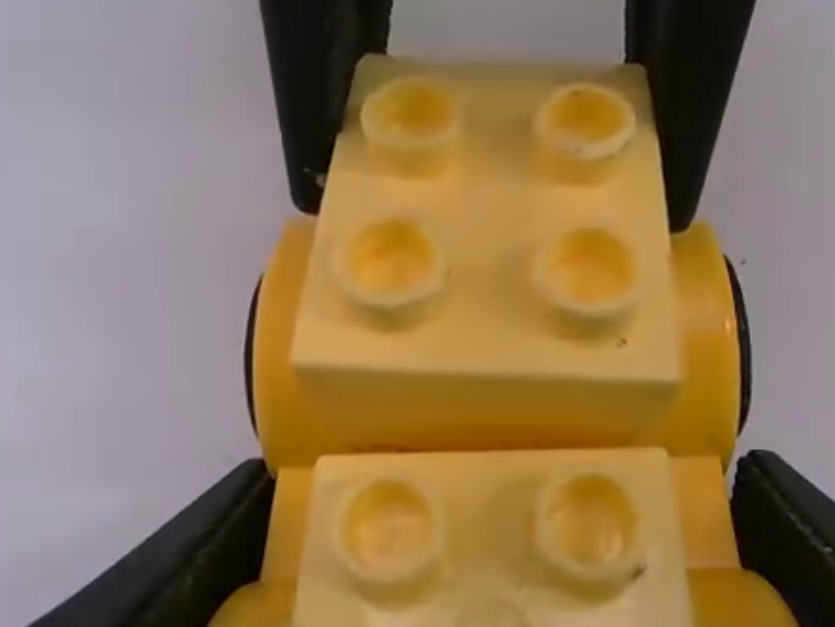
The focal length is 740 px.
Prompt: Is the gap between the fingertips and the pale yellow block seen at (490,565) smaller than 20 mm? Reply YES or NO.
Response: NO

